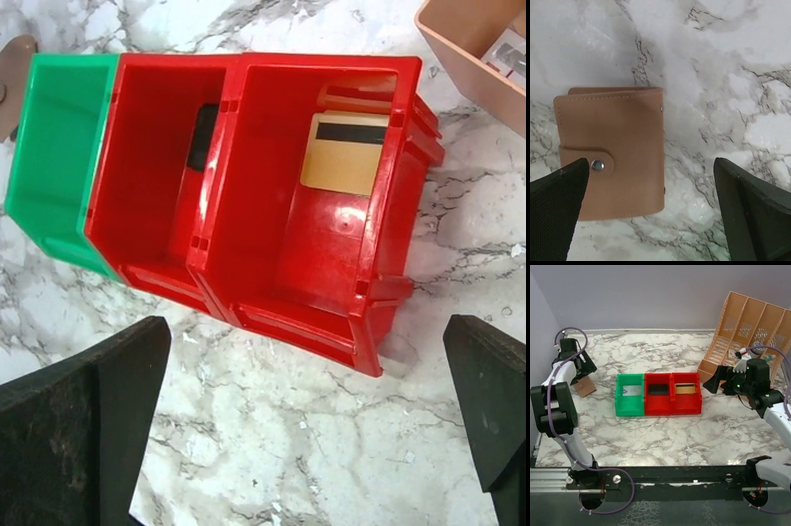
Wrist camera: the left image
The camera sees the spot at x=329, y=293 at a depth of 342 mm.
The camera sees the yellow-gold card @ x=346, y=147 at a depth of 334 mm.
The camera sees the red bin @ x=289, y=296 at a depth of 361 mm.
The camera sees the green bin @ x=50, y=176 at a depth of 470 mm.
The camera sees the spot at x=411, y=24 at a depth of 319 mm.
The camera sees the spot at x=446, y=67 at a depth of 257 mm.
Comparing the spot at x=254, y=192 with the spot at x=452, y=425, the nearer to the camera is the spot at x=452, y=425.
